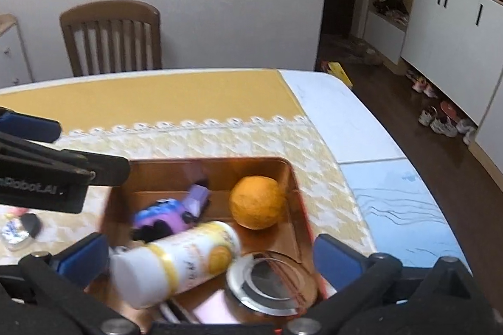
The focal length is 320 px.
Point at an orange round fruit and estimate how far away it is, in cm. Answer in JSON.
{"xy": [257, 197], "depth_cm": 29.4}
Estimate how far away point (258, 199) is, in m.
0.29
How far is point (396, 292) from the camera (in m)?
0.08
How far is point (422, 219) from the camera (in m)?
0.33
